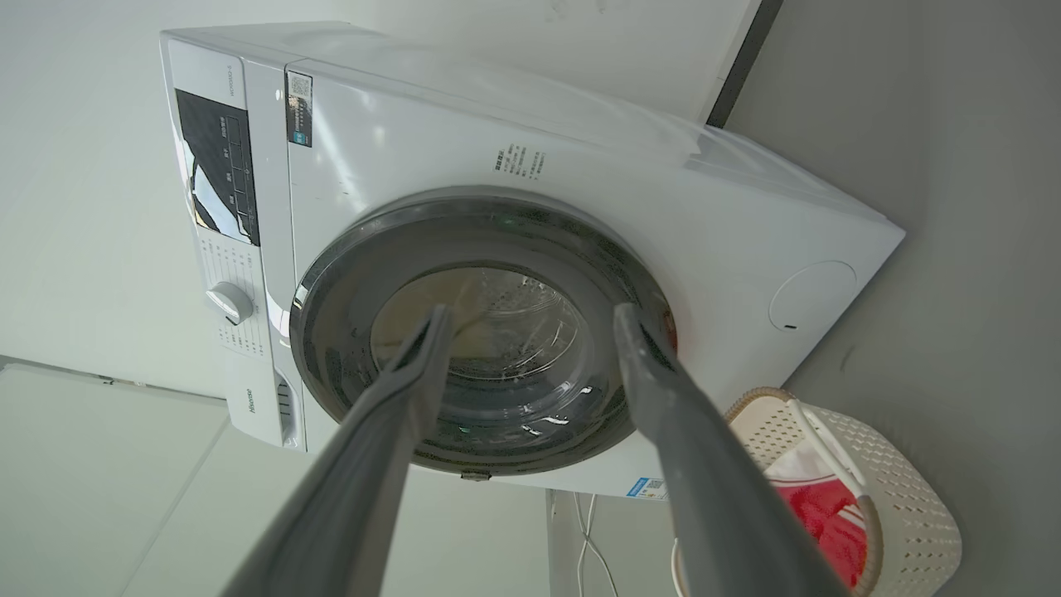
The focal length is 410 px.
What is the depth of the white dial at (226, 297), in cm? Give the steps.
True size: about 5.3 cm
Edges: (215, 286), (246, 317)
Size in the image = sqrt((246 - 215)^2 + (317 - 286)^2) = 44 px
Depth = focal length * true size / size in the image = 410 * 5.3 / 44 = 49.4 cm
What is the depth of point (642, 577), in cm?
93.7
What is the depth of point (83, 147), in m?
0.957
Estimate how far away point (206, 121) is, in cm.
39.6
